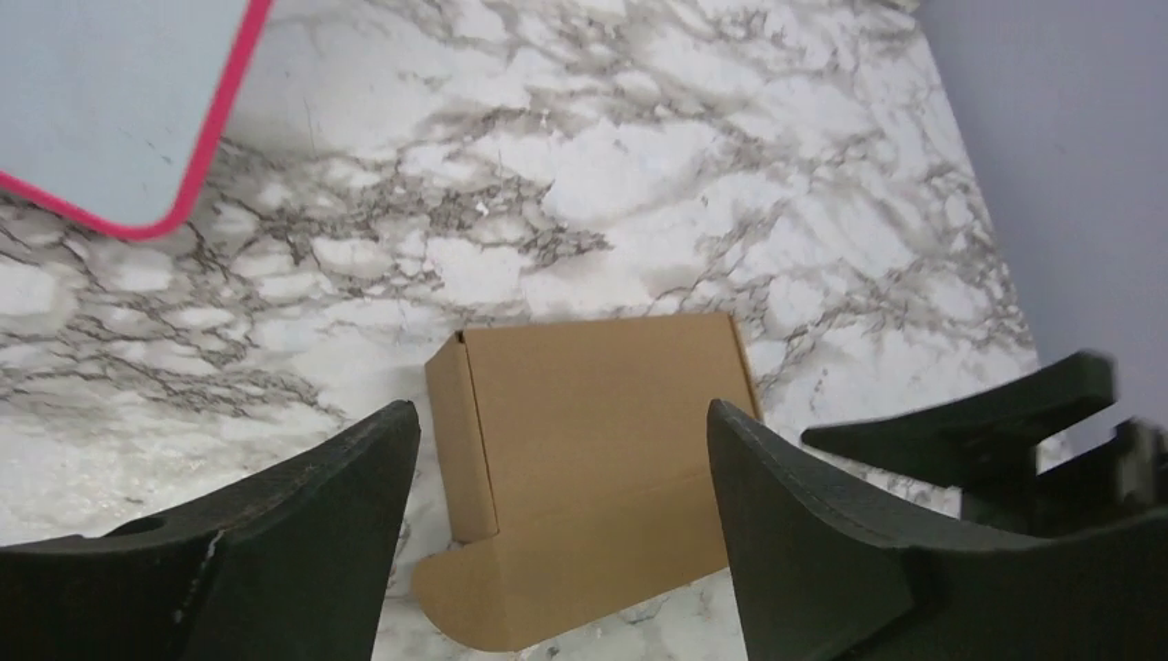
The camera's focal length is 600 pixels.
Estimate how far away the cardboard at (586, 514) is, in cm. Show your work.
Real size ≈ 13.9 cm
Edges: (574, 322), (594, 619)
Size in the image = √((594 − 574)² + (619 − 322)²) = 298 px
Depth = focal length × real size ÷ size in the image = 600 × 13.9 ÷ 298 = 28.0 cm
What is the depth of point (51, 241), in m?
0.249
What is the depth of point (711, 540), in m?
0.308
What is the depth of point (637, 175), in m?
0.430
